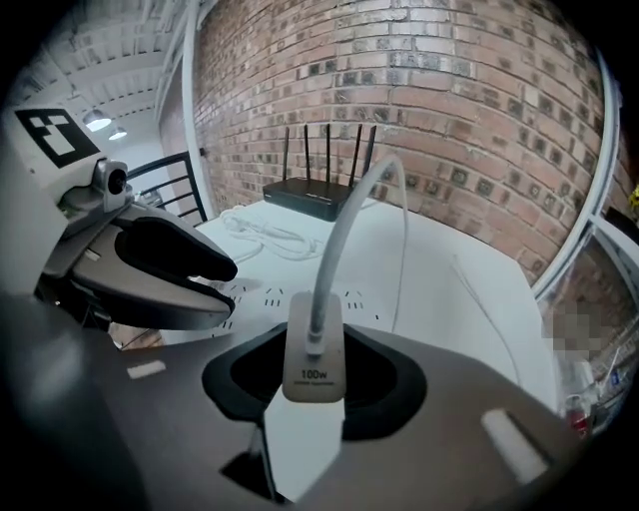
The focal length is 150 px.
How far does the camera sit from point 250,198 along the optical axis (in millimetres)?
973

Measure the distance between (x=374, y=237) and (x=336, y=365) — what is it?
27.5cm

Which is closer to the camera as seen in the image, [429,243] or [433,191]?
[429,243]

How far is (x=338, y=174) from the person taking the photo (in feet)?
1.705

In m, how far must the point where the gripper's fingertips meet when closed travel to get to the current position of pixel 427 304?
0.175

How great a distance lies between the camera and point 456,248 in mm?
285

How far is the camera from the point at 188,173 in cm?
107.1

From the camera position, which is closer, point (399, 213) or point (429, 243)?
point (429, 243)

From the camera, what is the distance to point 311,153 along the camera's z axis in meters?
0.537

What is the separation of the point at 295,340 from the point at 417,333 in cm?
15.3

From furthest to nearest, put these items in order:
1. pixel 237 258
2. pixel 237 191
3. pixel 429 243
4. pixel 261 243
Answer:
pixel 237 191 → pixel 429 243 → pixel 261 243 → pixel 237 258

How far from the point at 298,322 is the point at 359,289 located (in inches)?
5.19

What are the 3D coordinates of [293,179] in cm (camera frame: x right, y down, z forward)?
(-8.6, -24.7, 48.0)

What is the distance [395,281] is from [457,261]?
0.585 ft

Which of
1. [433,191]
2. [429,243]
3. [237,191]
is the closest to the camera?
[429,243]

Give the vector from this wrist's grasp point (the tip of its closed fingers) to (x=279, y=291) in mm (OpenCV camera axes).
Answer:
(-44, -1, 82)

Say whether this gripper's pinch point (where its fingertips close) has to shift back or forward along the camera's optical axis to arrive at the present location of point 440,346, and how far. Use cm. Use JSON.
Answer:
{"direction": "forward", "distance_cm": 2.3}

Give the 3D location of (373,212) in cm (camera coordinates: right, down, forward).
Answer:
(15.7, -11.3, 40.5)

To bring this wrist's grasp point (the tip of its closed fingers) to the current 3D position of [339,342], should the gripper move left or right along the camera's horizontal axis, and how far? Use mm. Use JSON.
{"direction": "right", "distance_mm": 19}

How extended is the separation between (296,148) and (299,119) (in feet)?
0.391

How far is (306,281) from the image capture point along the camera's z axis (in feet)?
0.675

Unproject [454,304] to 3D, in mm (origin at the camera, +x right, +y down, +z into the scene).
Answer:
(202, 79, 172)

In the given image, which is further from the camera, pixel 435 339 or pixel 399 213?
pixel 399 213

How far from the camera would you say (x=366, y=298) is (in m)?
0.185

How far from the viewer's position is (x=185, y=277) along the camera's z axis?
113 millimetres

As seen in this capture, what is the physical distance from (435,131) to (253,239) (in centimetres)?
52.3

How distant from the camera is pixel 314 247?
26.4 cm
